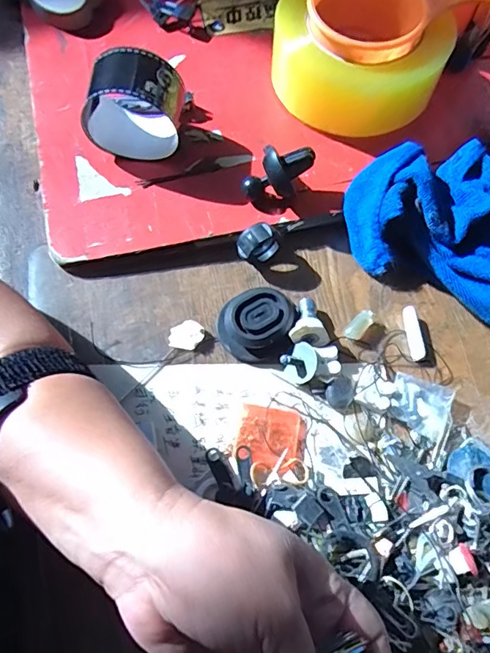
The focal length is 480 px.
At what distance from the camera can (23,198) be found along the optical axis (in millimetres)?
329

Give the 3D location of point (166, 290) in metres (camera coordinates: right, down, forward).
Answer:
(-0.051, -0.023, 0.309)

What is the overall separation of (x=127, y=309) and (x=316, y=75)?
0.199 m

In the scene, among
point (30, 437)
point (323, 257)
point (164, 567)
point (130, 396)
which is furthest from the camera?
point (323, 257)

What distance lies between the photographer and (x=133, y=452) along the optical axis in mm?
206

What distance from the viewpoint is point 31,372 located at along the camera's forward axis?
0.721 ft

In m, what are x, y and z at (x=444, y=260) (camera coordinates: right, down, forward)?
(0.126, -0.042, 0.303)

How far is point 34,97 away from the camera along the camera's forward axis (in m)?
0.353

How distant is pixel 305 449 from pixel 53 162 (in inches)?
10.19

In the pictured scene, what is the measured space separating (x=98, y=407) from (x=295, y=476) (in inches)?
4.77

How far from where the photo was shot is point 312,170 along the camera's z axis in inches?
12.92

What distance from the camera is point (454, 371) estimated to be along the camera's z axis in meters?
0.305

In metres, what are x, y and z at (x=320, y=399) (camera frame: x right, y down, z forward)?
(0.046, 0.045, 0.294)

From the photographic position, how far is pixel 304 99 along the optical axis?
1.085ft

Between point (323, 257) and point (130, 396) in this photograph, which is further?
point (323, 257)

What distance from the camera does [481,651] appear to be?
0.808 ft

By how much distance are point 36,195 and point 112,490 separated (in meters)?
0.229

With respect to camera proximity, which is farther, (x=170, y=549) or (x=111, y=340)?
(x=111, y=340)

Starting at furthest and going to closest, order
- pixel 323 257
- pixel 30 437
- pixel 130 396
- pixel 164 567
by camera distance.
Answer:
pixel 323 257
pixel 130 396
pixel 30 437
pixel 164 567

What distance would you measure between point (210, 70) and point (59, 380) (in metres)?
0.271

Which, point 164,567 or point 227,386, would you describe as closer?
point 164,567

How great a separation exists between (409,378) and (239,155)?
190mm

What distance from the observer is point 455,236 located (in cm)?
29.7
